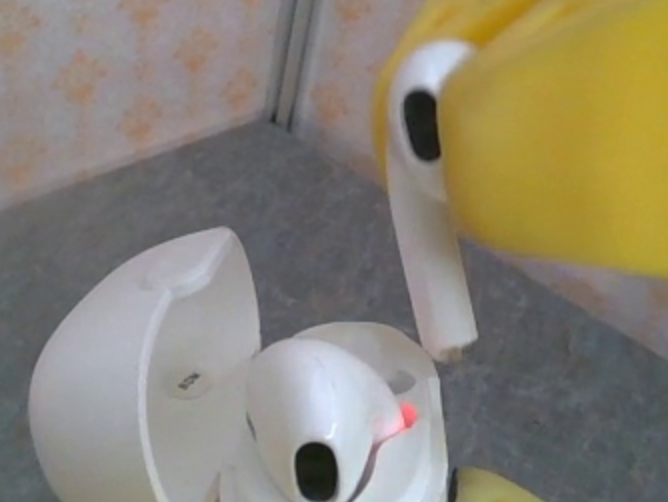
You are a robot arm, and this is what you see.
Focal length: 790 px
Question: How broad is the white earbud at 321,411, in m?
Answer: About 0.014 meters

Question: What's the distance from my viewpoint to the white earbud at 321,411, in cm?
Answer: About 7.0 centimeters

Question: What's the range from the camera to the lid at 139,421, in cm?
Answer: About 7.9 centimeters

